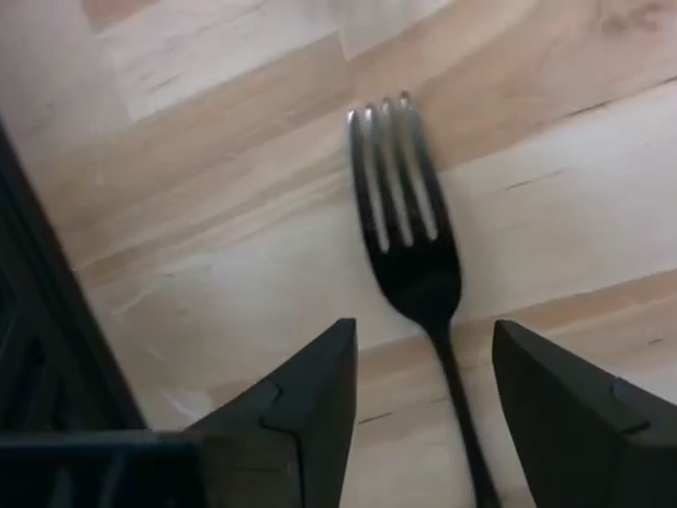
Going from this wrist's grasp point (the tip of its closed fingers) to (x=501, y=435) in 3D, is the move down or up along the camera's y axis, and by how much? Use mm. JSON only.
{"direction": "down", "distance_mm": 36}

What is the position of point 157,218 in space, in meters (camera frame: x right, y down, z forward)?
(-0.057, -0.011, 0.150)

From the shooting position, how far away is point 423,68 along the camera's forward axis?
0.116m

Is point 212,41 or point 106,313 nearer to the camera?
point 212,41

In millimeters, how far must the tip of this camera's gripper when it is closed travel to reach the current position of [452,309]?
20

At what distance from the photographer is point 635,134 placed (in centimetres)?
10.6

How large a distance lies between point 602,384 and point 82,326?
0.159 m

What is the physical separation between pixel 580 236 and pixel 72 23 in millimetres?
156

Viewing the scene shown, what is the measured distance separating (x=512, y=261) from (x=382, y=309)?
0.132 feet

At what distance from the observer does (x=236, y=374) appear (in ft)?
0.517

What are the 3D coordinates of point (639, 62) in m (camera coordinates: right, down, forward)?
(0.072, -0.046, 0.102)

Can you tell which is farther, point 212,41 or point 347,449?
point 212,41

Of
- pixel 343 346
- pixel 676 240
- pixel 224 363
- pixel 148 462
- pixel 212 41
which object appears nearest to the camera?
pixel 148 462

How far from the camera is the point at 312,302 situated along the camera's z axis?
0.143 m

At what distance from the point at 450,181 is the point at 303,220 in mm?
44

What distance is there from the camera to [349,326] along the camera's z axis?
0.101 meters

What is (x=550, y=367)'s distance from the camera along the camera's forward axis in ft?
0.246

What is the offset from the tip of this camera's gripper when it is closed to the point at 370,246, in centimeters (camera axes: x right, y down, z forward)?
(-1.2, -2.2, 1.9)

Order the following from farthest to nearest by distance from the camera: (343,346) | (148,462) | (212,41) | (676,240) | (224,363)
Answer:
(224,363)
(212,41)
(676,240)
(343,346)
(148,462)

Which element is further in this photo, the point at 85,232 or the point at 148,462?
the point at 85,232

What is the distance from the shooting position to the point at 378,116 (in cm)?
12.2

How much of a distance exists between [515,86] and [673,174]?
0.148 ft

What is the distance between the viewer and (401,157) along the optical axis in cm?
12.0

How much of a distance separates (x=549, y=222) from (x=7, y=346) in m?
0.164

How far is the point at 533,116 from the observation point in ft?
0.366

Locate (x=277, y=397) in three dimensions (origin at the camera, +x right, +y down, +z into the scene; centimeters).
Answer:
(-0.9, 2.1, 6.8)

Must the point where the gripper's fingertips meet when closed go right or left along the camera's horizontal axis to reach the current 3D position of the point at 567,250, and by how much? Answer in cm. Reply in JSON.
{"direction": "right", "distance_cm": 4.0}
